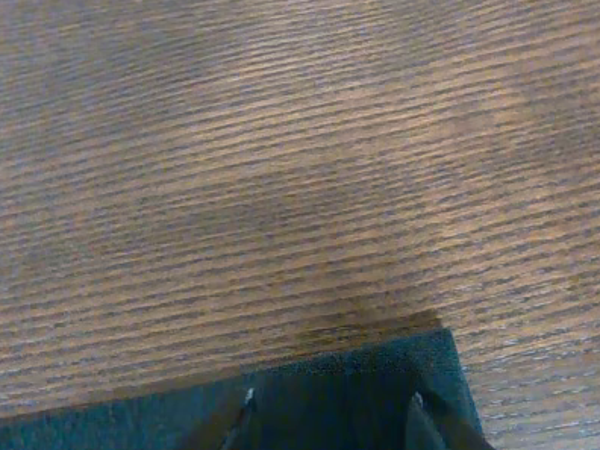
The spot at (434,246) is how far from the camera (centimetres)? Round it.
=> 10
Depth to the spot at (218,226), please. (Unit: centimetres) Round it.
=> 11
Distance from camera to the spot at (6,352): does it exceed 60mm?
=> yes
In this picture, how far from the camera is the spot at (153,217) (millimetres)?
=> 115
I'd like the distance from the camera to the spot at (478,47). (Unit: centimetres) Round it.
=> 11
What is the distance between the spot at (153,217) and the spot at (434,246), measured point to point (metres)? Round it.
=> 0.06
